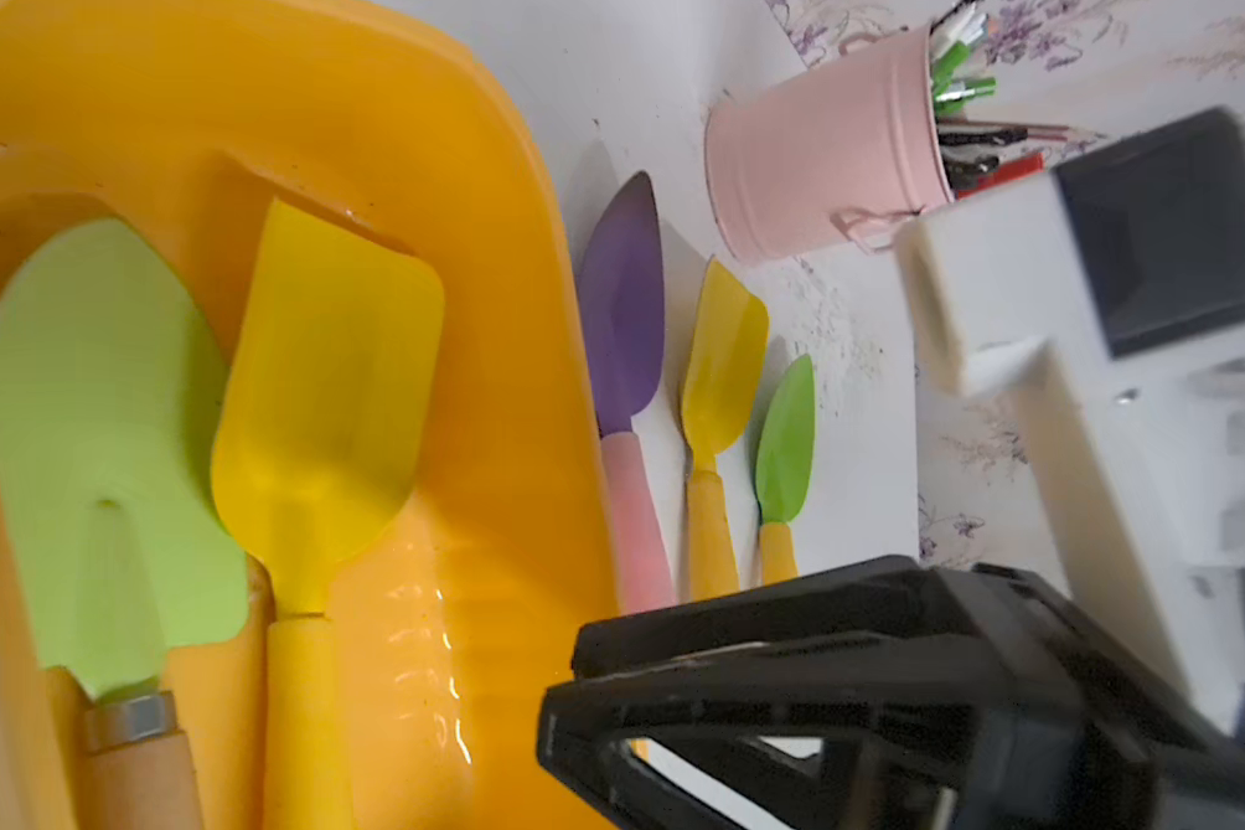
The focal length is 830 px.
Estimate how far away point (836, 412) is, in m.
0.614
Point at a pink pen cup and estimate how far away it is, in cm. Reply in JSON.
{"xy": [822, 156], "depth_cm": 43.3}
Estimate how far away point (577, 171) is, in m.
0.369
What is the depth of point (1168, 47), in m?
0.651
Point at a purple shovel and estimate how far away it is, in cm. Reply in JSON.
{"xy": [624, 321], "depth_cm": 37.9}
